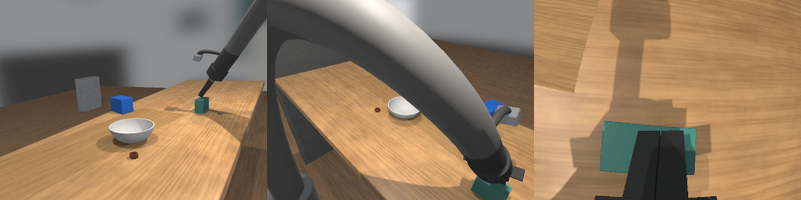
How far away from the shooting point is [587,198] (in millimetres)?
177

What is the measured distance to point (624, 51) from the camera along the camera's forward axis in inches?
8.13

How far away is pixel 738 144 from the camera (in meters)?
0.220

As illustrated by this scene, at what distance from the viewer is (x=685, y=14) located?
23.0cm

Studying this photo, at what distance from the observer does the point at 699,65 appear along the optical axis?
0.223m

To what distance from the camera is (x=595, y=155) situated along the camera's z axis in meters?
0.185

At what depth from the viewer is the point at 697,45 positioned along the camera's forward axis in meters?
0.227

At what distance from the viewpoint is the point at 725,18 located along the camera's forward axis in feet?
0.795
